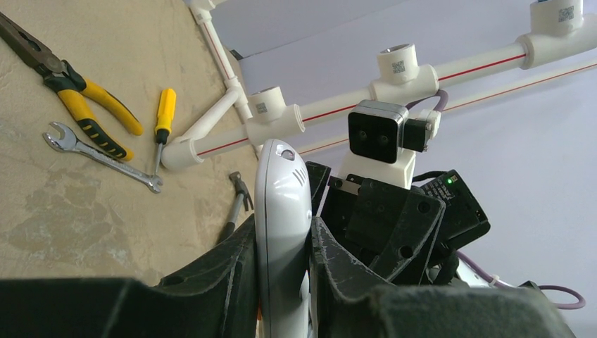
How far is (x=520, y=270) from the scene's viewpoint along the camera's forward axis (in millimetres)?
718

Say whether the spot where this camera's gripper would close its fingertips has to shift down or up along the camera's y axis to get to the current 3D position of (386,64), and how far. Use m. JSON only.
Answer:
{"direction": "up", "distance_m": 0.132}

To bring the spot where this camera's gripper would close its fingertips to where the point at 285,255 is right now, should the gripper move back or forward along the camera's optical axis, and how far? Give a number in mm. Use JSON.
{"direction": "back", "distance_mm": 34}

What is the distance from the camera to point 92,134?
27.8 centimetres

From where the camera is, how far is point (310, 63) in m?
0.883

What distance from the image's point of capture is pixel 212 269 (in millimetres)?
81

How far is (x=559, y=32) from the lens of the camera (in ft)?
0.912

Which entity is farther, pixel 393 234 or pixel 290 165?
pixel 393 234

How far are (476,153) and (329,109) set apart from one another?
594 millimetres

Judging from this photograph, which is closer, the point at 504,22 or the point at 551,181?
the point at 551,181

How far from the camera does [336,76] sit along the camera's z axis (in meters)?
0.861

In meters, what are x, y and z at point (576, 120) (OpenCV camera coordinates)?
(0.660, -0.124, 0.721)

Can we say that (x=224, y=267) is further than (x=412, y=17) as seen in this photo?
No

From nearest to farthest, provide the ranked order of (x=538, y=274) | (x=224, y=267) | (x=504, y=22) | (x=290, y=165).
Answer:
(x=224, y=267)
(x=290, y=165)
(x=538, y=274)
(x=504, y=22)

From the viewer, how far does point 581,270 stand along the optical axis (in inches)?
27.40

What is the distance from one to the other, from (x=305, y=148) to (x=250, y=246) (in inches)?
26.58

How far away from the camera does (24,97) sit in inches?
9.20

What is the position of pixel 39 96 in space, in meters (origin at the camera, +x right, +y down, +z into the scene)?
(-0.218, -0.062, 0.246)

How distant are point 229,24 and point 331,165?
17.50 inches

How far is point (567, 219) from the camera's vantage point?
709 millimetres

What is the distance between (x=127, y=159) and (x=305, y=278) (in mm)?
266

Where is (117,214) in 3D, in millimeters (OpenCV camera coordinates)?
(-179, 41, 289)

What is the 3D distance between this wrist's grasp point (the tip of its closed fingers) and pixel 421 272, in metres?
0.107

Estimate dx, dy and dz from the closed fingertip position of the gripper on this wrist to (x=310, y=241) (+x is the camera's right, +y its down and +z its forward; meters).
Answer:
(0.011, 0.004, -0.027)

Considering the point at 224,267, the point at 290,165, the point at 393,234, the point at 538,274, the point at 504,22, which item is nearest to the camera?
the point at 224,267

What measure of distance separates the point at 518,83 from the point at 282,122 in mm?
708

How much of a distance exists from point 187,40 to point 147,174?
1.089 ft
